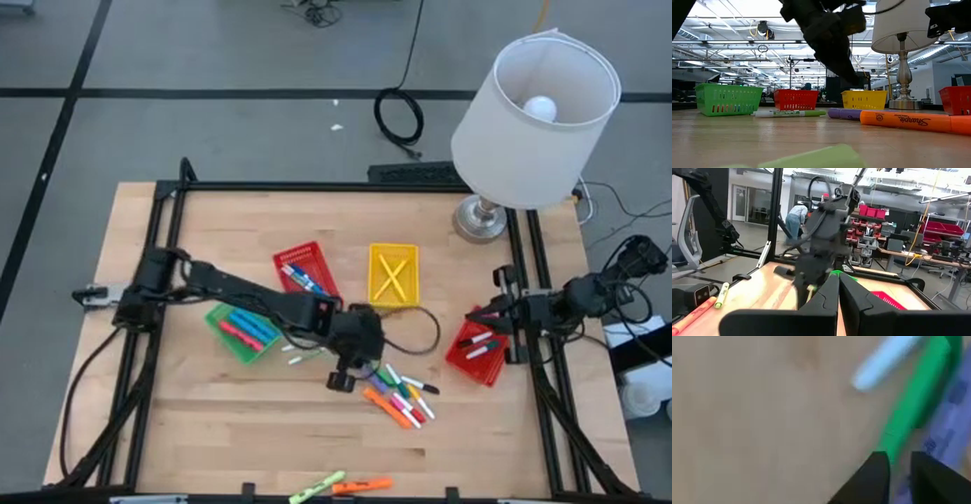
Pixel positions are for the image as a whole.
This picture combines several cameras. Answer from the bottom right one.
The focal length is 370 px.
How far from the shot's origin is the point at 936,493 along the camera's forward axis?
77 millimetres

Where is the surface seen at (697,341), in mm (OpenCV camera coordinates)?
(-60, -39, 183)

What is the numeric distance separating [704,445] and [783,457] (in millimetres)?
37

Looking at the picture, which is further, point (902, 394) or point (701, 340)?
point (701, 340)

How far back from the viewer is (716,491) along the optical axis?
6.63 inches

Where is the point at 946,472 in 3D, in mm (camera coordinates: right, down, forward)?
(30, 13, 86)

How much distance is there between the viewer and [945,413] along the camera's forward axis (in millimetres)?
149

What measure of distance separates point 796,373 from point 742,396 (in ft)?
0.089

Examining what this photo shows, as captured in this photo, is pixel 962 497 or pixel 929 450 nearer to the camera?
pixel 962 497

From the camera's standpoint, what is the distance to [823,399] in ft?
0.556

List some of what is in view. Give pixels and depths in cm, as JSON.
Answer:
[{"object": "green marker", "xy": [923, 389], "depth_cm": 15.4}]

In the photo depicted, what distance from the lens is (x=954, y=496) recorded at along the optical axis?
7.3 cm

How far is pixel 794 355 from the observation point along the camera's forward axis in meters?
0.175

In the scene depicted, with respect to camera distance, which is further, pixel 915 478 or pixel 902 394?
pixel 902 394

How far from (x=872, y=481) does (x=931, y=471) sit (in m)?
0.016

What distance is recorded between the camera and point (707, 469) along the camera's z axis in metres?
0.171

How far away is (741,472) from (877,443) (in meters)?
0.062

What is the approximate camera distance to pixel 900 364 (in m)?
0.168
